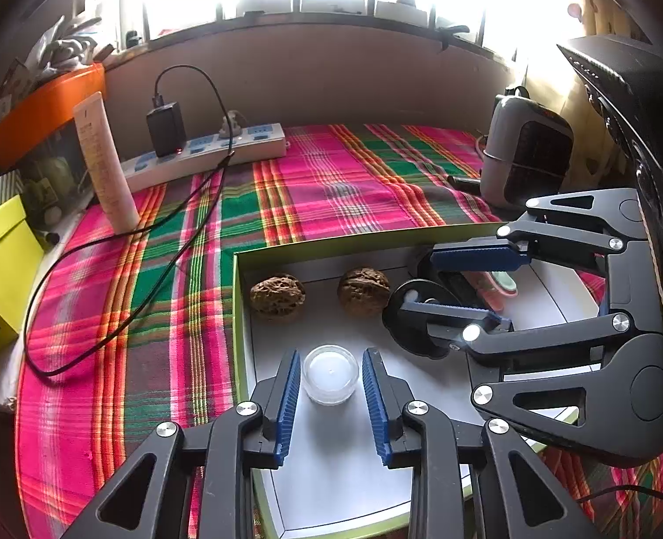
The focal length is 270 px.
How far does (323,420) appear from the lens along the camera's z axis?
11.7 cm

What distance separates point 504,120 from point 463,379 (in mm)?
235

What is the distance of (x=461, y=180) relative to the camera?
283mm

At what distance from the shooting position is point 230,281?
175 millimetres

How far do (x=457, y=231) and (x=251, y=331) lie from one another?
151 millimetres

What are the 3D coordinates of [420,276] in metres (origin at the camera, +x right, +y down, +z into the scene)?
(0.057, 0.004, 0.169)

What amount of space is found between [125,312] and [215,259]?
82 mm

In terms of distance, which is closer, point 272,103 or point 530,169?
point 530,169

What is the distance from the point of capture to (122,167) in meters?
0.28

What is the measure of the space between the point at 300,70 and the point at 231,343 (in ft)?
1.55

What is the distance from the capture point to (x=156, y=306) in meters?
0.16

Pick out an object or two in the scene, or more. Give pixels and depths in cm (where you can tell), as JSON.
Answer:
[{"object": "looping cable", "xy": [112, 323]}, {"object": "yellow box", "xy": [2, 262]}, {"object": "grey heater", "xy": [523, 161], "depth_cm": 20.5}, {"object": "small clear round pot", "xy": [331, 374]}, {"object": "white power strip", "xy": [208, 152], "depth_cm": 28.1}, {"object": "shallow green-rimmed box", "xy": [239, 323], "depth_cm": 12.2}]

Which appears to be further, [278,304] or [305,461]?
[278,304]

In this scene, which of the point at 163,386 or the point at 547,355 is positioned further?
the point at 163,386

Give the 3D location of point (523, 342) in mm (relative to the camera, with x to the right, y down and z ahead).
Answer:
(67, 24, 74)

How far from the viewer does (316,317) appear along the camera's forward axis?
157 millimetres

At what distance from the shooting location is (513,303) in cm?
16.9

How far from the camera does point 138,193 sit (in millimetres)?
270
